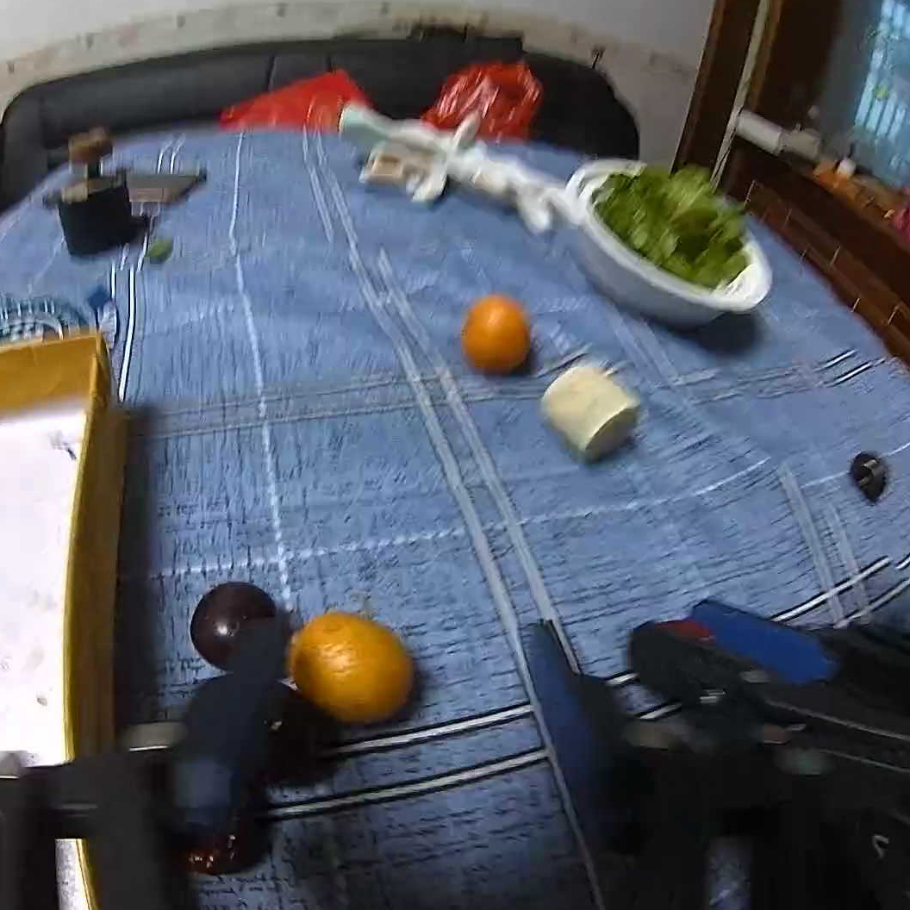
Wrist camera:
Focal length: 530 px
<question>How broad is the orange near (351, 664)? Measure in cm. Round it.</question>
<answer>3 cm.</answer>
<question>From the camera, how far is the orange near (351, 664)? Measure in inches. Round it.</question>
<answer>5 in.</answer>
